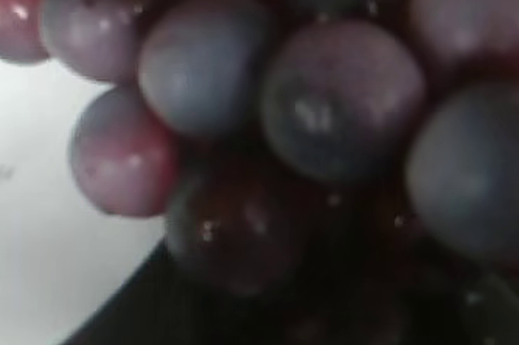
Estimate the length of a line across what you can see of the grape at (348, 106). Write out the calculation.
Real span ~ 1.7 cm
Endpoints: (278, 54), (399, 145)
Apparent span = sqrt((399 - 278)**2 + (145 - 54)**2) = 151 px
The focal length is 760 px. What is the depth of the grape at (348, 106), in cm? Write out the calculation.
Depth = focal length * real span / apparent span = 760 * 1.7 / 151 = 8.6 cm
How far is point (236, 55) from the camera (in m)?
0.09
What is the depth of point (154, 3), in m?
0.10
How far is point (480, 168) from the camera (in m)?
0.08
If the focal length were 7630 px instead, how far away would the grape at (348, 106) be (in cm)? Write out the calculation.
Depth = focal length * real span / apparent span = 7630 * 1.7 / 151 = 85.9 cm
